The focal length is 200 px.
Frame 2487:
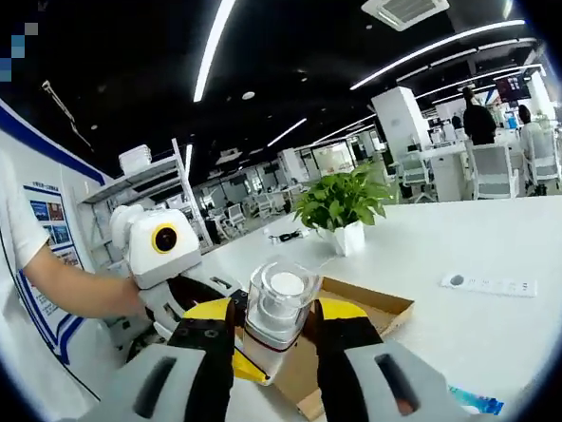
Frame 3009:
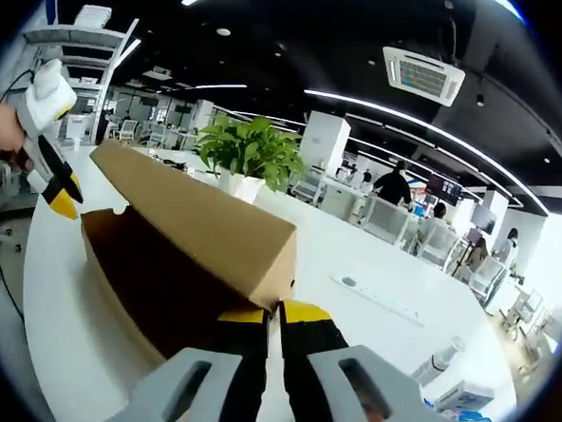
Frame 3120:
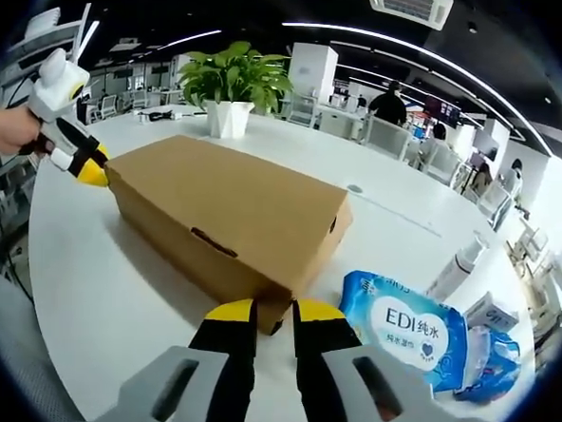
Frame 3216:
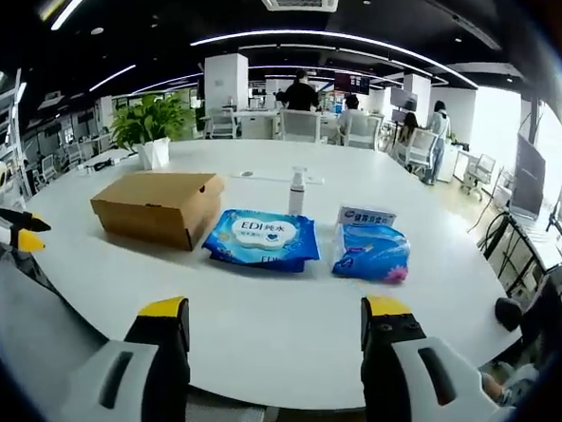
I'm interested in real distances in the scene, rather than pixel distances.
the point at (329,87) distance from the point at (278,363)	6.80 m.
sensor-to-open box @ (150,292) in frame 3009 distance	0.23 m.
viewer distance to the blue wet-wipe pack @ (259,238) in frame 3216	0.32 m.
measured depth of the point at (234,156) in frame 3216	0.85 m.
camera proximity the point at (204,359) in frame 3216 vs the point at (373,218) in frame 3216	The point at (204,359) in frame 3216.
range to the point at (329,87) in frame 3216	5.36 m.
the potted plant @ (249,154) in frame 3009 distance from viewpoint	0.55 m.
